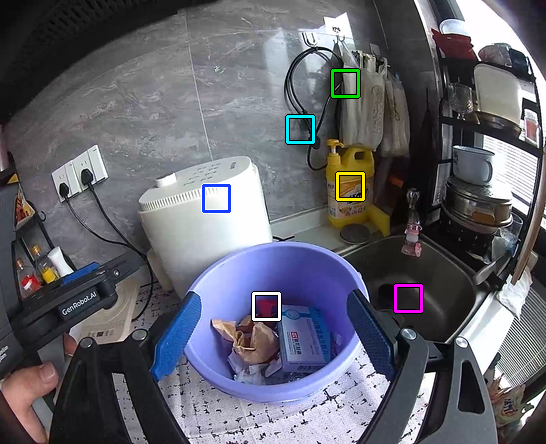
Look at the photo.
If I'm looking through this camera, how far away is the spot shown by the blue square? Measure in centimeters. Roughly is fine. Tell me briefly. Estimated at 26 cm.
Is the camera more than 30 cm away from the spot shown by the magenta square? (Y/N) Y
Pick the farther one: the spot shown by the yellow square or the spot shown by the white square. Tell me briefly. Looks like the spot shown by the yellow square.
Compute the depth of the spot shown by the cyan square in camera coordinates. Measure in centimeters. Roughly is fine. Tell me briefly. The camera is 47 cm from the spot shown by the cyan square.
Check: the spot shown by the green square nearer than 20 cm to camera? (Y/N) N
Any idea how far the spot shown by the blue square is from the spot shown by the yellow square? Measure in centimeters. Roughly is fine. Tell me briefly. 37 cm or so.
